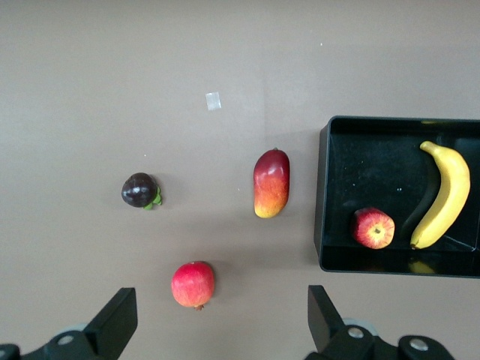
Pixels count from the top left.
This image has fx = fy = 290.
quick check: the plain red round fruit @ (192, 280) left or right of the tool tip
left

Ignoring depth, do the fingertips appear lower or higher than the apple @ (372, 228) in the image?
lower

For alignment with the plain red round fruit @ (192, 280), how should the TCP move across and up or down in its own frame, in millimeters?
left 77 millimeters; down 137 millimeters

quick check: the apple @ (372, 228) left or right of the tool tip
right

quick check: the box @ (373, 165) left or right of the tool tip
right

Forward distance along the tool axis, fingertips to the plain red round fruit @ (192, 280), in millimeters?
roughly 330 millimeters

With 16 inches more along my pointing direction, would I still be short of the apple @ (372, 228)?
no

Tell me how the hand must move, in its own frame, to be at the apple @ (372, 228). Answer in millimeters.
right 223 millimeters; down 39 millimeters; forward 310 millimeters

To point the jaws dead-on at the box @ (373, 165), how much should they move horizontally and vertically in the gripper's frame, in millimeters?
right 248 millimeters; up 63 millimeters

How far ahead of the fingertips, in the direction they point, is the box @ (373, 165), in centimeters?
roughly 36.9 centimeters

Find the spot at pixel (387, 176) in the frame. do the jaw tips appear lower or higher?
lower

